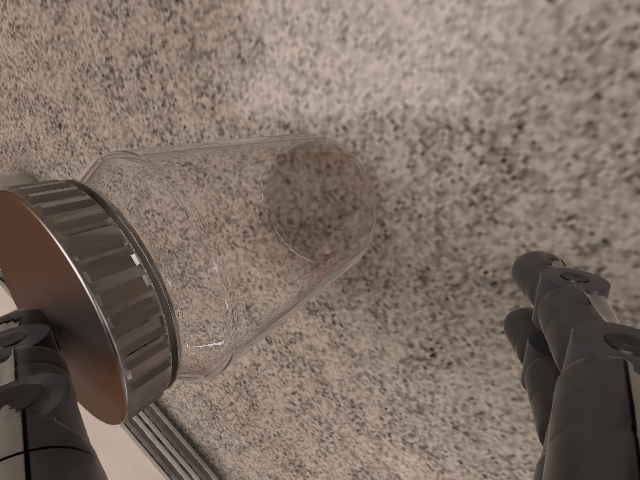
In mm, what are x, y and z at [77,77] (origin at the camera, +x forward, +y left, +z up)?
(297, 222, 149)

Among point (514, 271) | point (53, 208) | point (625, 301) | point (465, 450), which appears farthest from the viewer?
point (465, 450)

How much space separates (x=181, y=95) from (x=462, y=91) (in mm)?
205

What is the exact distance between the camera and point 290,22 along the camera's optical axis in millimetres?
203

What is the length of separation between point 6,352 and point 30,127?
384 millimetres

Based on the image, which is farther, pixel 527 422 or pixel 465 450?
pixel 465 450

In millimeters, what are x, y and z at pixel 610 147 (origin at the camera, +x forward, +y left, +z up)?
(160, -143, 45)

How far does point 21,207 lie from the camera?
0.290 feet

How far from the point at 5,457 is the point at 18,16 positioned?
416 millimetres

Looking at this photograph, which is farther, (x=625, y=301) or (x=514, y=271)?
(x=625, y=301)

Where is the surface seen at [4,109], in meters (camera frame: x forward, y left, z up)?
(0.362, 0.352, 0.146)

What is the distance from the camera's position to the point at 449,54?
0.174 meters

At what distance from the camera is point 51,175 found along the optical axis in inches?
14.46

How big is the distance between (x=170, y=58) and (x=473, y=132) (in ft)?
0.739

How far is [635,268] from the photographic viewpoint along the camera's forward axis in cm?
17.2

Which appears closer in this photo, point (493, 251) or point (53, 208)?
point (53, 208)

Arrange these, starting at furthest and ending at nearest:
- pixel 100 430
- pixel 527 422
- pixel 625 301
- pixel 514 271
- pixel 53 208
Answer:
pixel 100 430 > pixel 527 422 > pixel 625 301 > pixel 514 271 > pixel 53 208

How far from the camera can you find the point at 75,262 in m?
0.082

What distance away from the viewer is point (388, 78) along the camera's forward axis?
0.624 ft

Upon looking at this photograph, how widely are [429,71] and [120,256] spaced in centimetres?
17.7

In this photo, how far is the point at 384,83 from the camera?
19.2 centimetres

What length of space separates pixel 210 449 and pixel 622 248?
482 millimetres

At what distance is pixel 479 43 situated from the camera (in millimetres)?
167
